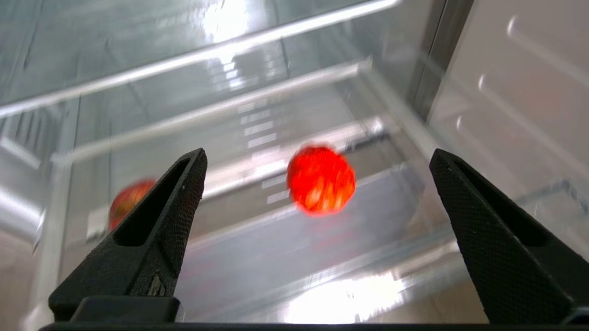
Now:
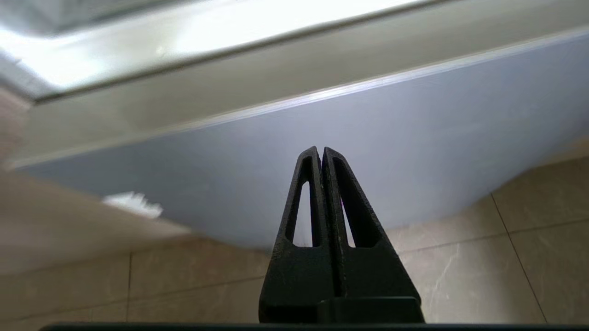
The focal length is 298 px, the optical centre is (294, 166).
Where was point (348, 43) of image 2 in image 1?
[242, 198]
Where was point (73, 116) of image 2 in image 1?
[83, 256]
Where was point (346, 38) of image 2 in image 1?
[241, 195]
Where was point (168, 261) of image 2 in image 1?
out of view
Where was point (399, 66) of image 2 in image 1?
[268, 209]
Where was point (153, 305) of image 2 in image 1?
out of view
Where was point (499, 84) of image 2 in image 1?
hidden
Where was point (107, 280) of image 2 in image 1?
out of view
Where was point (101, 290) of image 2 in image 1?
out of view
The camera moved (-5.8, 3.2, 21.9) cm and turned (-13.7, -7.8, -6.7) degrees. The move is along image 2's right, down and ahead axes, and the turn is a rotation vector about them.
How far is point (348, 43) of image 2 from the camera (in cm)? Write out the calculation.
In image 1: (242, 198)
Lens distortion: small
With the camera's turn undone = (242, 198) rotated by (13.7, 7.8, 6.7) degrees = (284, 123)
Disparity in y = 123 - 43 = 80 px
Pixels from centre = 123 - 166 = -43 px
Depth = (focal length * move down - pixels from centre * move ahead) / disparity = (298 * 3.2 - (-43) * 21.9) / 80 = (953.6 - (-941.7)) / 80 = 1895.3 / 80 = 23.7 cm
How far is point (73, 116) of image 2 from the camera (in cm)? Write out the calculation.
In image 1: (83, 256)
Lens distortion: small
With the camera's turn undone = (83, 256) rotated by (13.7, 7.8, 6.7) degrees = (140, 158)
Disparity in x = 140 - 73 = 67 px
Pixels from centre = 140 - 294 = -154 px
Depth = (focal length * move right - pixels from centre * move ahead) / disparity = (298 * (-5.8) - (-154) * 21.9) / 67 = (-1728.4 - (-3372.6)) / 67 = 1644.2 / 67 = 24.5 cm
